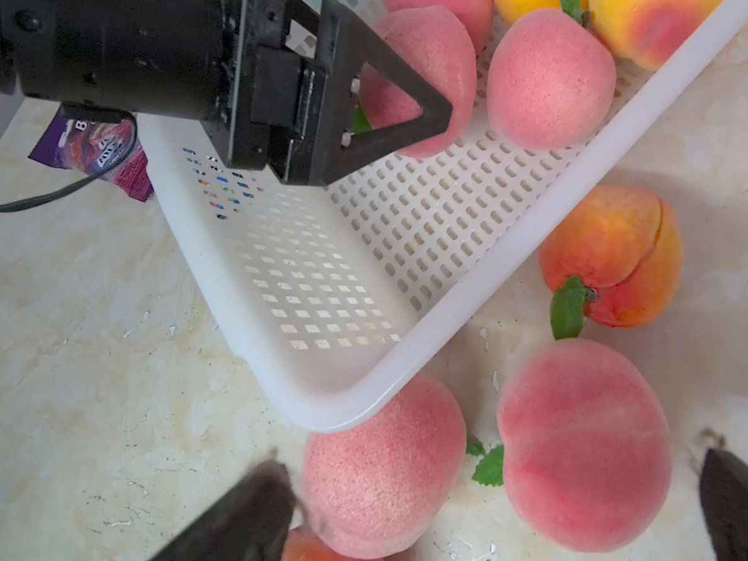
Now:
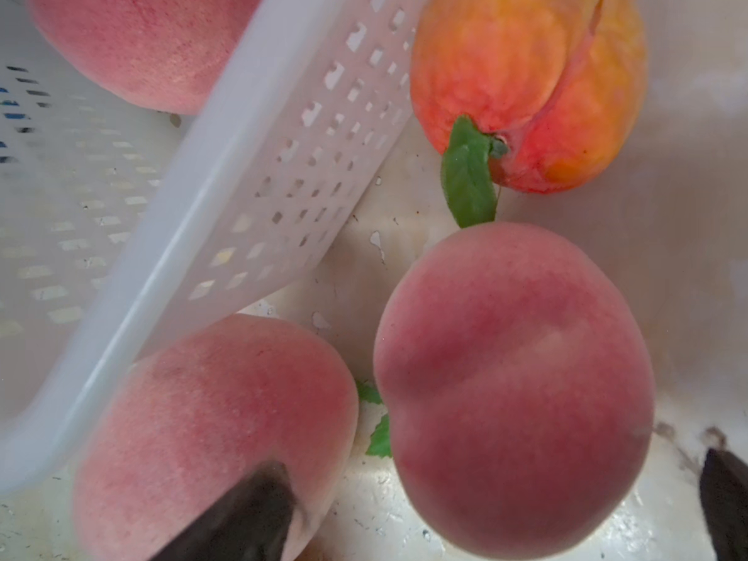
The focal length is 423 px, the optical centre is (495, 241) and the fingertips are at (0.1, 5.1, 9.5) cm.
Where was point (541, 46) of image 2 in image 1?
[627, 250]
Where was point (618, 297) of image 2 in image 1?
[655, 397]
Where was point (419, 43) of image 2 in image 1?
[556, 232]
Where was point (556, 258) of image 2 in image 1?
[623, 366]
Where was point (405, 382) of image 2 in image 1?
[533, 420]
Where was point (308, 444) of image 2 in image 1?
[448, 457]
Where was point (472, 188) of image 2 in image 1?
[568, 315]
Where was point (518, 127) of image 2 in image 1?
[605, 287]
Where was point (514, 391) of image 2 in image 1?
[599, 433]
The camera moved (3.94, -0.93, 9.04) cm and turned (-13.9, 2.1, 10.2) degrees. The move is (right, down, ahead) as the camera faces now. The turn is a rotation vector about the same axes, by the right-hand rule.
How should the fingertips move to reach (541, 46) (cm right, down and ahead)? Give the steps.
Same point in image 1: (627, 250)
Lens distortion: small, but non-square pixels can throw off triangulation
Depth by eye ≈ 10.6 cm
Right of the camera ≈ 1.2 cm
Down from the camera ≈ -4.5 cm
Offset = (right, down, depth) − fingertips = (1.2, -4.5, 10.6) − (0.1, 5.1, 9.5) = (1.1, -9.6, 1.1) cm
Is that point where the fingertips would close? no
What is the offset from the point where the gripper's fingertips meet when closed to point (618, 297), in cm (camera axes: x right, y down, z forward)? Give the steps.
Same point in image 1: (655, 397)
Lens distortion: small, but non-square pixels can throw off triangulation
Depth by eye ≈ 11.3 cm
Right of the camera = (x − centre x) × depth / focal length = (618 − 495) × 11.3 / 423 = 3.3 cm
Down from the camera = (y − centre y) × depth / focal length = (297 − 241) × 11.3 / 423 = 1.5 cm
Offset = (right, down, depth) − fingertips = (3.3, 1.5, 11.3) − (0.1, 5.1, 9.5) = (3.2, -3.6, 1.8) cm
Is that point where the fingertips would close? no
